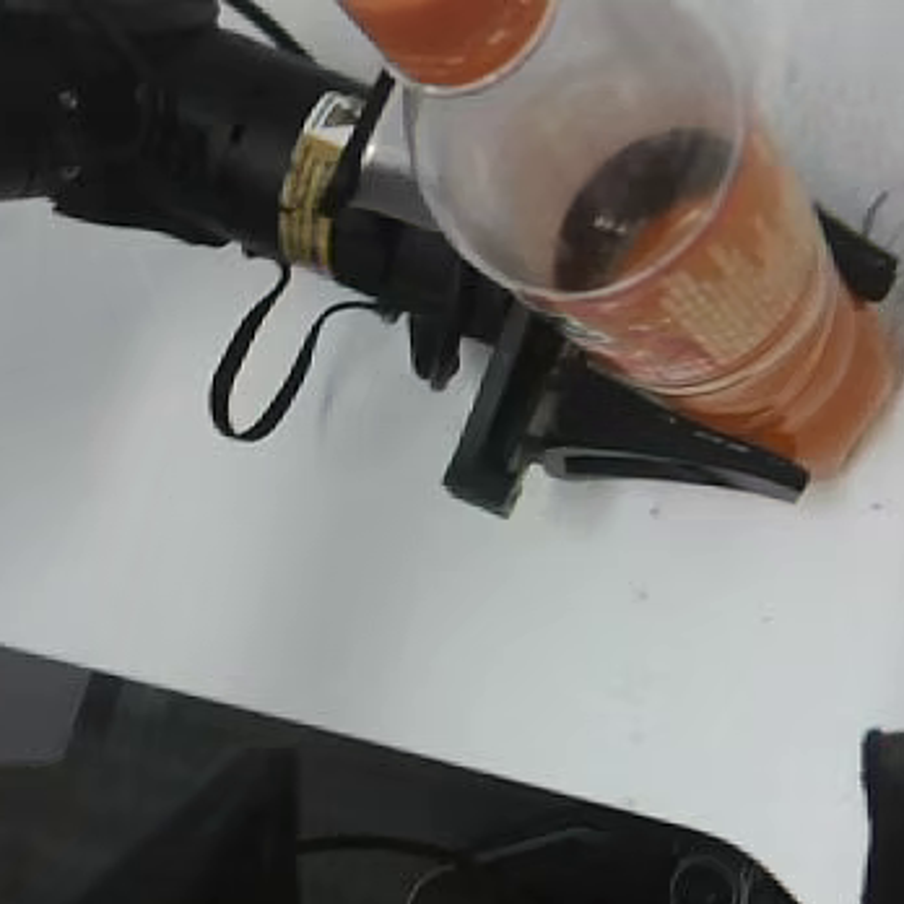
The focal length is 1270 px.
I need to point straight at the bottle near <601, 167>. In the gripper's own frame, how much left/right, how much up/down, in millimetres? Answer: Right 6mm, up 48mm.
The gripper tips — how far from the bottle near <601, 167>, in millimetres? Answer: 123mm.
